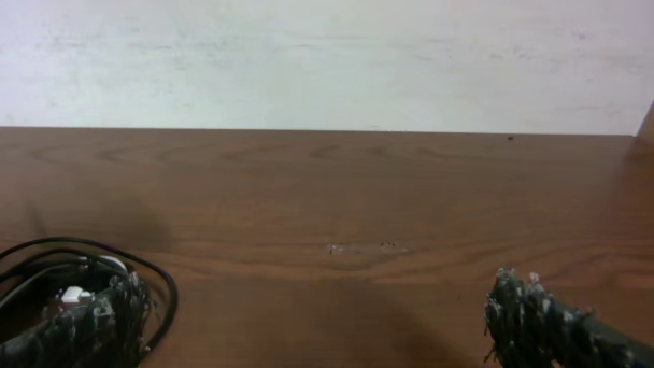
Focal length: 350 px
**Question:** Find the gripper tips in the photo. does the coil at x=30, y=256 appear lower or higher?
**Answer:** higher

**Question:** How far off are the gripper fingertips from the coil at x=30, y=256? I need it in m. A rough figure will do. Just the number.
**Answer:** 0.37

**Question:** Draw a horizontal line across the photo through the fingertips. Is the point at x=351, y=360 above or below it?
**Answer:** below

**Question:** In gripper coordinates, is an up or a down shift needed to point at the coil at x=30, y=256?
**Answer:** down

